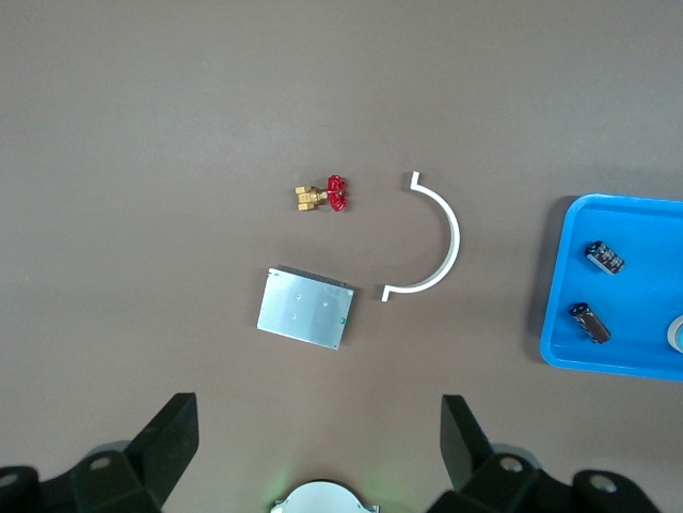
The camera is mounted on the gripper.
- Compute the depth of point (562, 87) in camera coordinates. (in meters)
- 0.576 metres
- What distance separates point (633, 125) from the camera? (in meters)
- 0.580 metres
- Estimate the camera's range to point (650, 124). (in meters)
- 0.579 metres
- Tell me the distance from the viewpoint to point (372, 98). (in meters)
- 0.596 metres
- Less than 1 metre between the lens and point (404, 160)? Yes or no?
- Yes
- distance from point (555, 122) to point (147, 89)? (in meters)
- 0.598 metres
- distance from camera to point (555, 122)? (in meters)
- 0.586 metres
